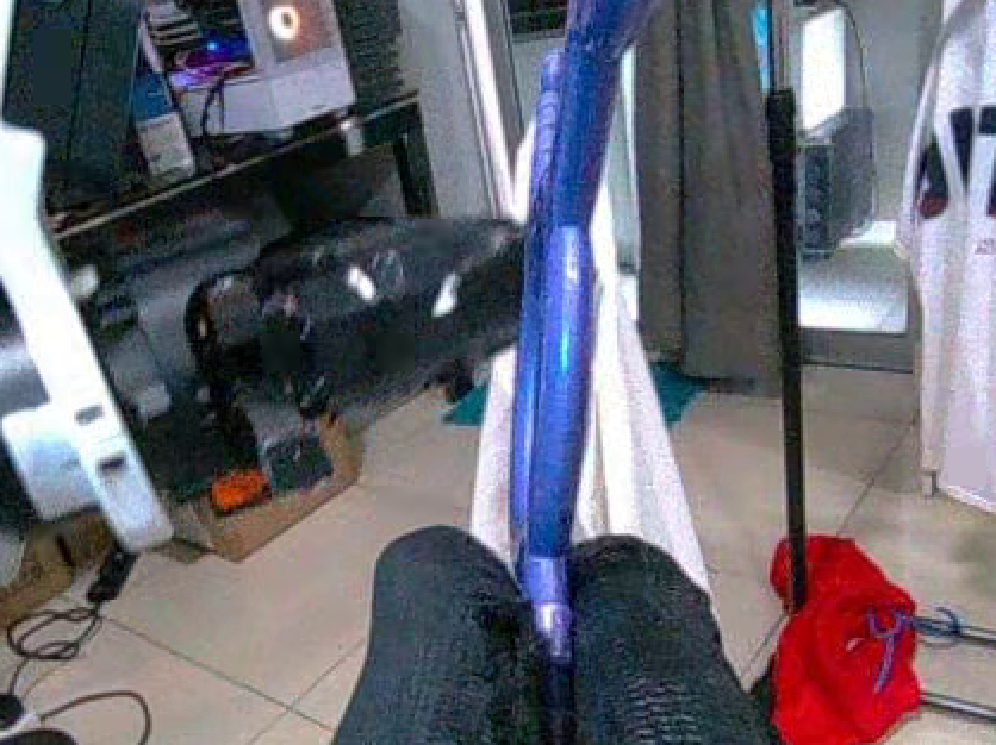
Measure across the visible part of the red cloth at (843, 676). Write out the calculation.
Real size ≈ 15.4 cm
Endpoints: (774, 674), (915, 680)
Size in pixels = sqrt((915 - 774)^2 + (680 - 674)^2) = 141 px
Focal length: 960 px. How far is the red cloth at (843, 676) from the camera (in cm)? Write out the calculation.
Distance from the camera = focal length * real size / size in pixels = 960 * 15.4 / 141 = 104.9 cm
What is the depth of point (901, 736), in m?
1.060
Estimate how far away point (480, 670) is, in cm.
7.1
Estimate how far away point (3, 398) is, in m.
0.177
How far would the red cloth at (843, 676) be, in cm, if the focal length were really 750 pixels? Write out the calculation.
Distance from the camera = focal length * real size / size in pixels = 750 * 15.4 / 141 = 81.9 cm
